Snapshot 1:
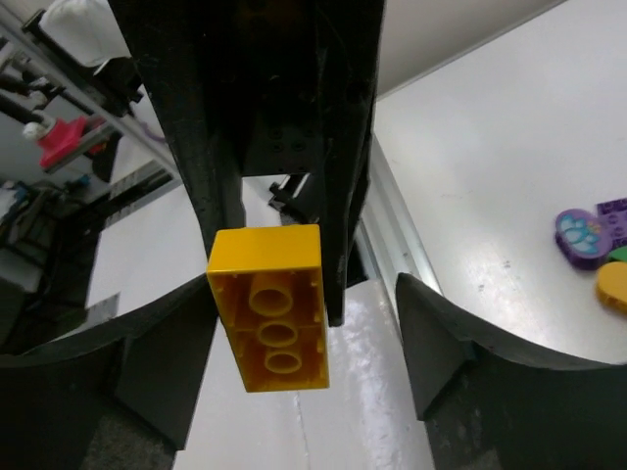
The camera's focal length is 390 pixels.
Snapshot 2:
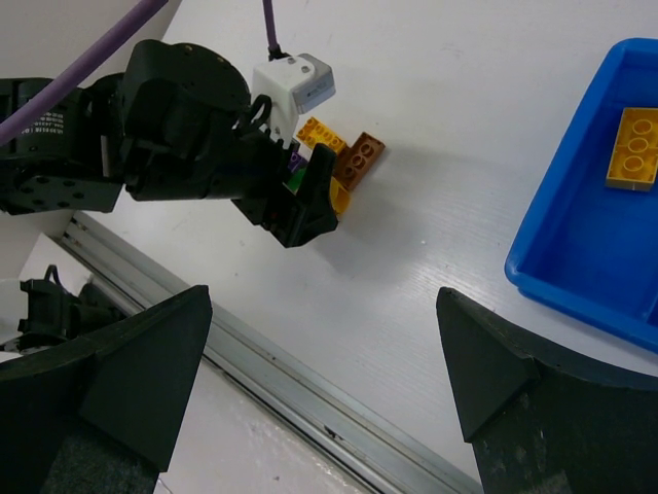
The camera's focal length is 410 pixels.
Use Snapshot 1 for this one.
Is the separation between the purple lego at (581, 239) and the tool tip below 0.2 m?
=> no
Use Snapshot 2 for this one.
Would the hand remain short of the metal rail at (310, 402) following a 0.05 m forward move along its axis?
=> yes
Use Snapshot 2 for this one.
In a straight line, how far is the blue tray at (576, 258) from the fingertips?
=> The gap is 0.282 m.
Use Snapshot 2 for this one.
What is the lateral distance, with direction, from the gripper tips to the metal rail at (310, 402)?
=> Should be 0.024 m left.
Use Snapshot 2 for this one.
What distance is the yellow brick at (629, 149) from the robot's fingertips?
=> The gap is 0.310 m.
